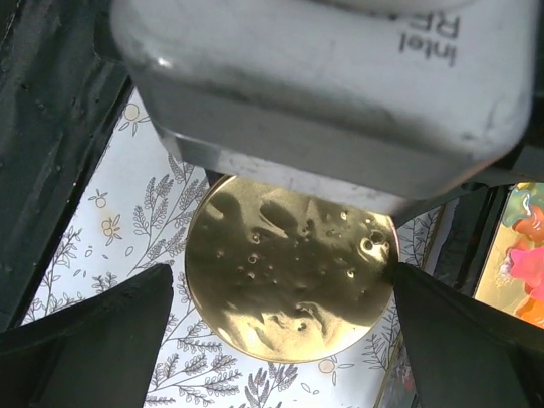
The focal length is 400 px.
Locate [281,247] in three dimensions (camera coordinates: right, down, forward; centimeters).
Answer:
(0.4, 1.6, 14.6)

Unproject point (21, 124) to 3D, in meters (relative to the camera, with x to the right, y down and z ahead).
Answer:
(-0.134, -0.042, 0.216)

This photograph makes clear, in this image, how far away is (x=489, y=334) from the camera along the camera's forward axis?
0.261ft

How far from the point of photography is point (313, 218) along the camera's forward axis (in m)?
0.145

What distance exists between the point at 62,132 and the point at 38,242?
0.065 meters

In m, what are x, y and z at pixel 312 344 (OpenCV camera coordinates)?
(0.016, 0.055, 0.152)

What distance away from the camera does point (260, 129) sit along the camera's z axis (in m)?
0.041

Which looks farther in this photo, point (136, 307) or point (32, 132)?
point (32, 132)

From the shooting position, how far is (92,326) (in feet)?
0.293

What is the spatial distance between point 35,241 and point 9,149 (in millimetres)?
52

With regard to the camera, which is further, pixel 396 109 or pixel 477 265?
pixel 477 265

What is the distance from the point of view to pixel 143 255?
22.2cm

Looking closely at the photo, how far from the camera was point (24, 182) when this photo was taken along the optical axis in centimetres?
22.2

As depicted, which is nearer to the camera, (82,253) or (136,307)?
(136,307)

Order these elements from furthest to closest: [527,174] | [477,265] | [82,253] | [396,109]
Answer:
[82,253] > [477,265] > [527,174] > [396,109]

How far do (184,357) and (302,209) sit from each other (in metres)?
0.139

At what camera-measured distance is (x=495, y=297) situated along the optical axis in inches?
8.26

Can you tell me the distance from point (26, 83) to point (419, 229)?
0.726 ft

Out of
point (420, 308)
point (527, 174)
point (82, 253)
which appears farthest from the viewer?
point (82, 253)

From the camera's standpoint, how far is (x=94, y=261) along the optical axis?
0.736ft

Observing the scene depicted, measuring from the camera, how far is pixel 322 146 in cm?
4.1

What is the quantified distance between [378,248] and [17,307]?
215 mm

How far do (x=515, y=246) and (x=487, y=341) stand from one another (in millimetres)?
150
